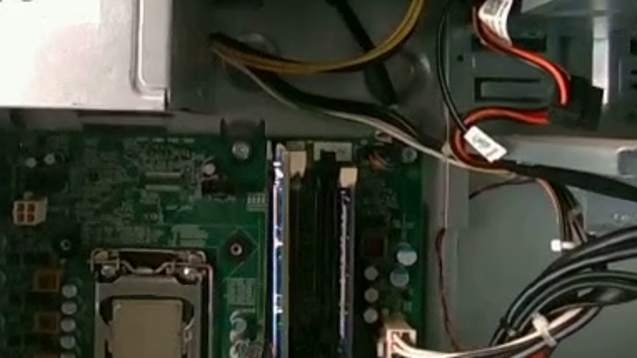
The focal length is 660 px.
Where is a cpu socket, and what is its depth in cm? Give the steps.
Position in the image: (149, 290)
Edges: (95, 326), (205, 326)
Size in pixels = 205 − 95 = 110 px
Physical size ≈ 4.7 cm
Depth = focal length × physical size / size in pixels = 660 × 4.7 / 110 = 28.2 cm
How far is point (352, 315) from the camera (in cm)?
26.9
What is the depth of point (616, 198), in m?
0.233
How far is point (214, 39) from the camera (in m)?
0.275
